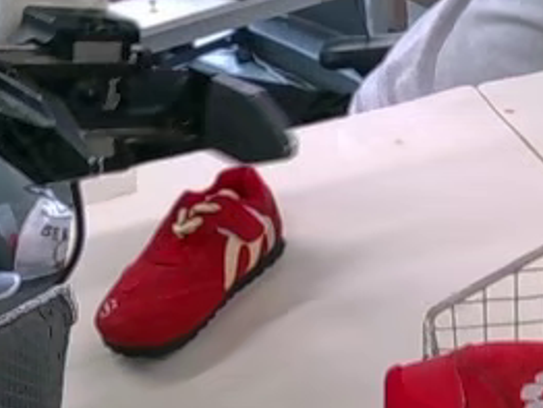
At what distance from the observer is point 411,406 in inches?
8.23

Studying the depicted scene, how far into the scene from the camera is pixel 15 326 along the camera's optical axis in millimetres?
84

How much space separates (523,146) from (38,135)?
0.48m

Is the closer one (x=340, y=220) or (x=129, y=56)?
(x=129, y=56)

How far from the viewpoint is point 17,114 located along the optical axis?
0.977 feet

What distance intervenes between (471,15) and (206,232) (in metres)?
0.61

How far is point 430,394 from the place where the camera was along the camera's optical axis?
208mm

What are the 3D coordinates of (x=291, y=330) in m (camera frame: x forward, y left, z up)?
(0.518, -0.013, -0.082)

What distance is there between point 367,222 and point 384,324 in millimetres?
126

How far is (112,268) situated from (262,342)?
0.17 meters

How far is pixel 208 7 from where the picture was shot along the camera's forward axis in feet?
4.64

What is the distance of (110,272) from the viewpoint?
623 mm

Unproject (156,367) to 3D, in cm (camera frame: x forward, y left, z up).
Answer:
(51.3, 7.4, -10.5)

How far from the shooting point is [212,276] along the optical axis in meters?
0.53

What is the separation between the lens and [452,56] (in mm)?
1030

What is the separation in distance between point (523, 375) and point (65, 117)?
179 mm

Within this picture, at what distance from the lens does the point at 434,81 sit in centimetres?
104.7

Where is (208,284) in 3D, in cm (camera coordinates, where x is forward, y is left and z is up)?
(52.9, 4.1, -5.4)

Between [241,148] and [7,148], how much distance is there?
0.09 meters
